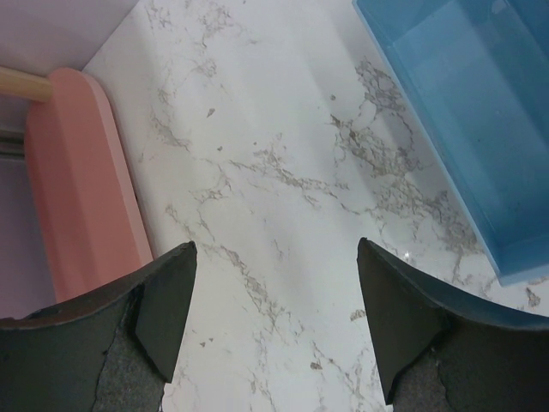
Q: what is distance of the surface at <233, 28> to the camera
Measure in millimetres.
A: approximately 312 mm
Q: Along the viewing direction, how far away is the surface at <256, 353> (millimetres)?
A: approximately 311 mm
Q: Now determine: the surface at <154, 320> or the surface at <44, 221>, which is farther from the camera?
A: the surface at <44, 221>
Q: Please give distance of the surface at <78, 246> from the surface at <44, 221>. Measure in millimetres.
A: approximately 83 mm
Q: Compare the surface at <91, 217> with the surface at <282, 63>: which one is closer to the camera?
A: the surface at <282, 63>
